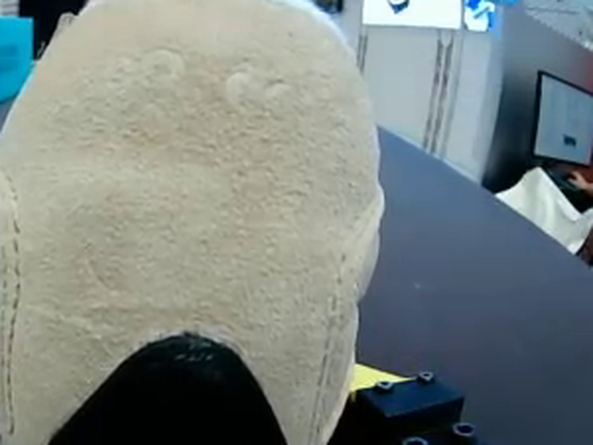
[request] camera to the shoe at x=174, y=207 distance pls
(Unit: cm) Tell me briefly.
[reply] 6.1 centimetres.
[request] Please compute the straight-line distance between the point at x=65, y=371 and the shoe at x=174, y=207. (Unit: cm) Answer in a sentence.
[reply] It's about 3.2 centimetres.
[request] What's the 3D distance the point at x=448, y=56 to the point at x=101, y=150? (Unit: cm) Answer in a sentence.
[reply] The distance is about 402.0 centimetres.
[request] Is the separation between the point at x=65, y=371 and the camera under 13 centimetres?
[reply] Yes.
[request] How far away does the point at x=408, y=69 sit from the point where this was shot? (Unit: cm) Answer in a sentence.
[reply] The depth is 407.5 centimetres.
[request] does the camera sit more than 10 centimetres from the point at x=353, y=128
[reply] No.
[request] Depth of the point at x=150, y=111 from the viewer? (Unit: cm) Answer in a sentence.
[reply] The point at x=150, y=111 sits about 6.0 centimetres away.
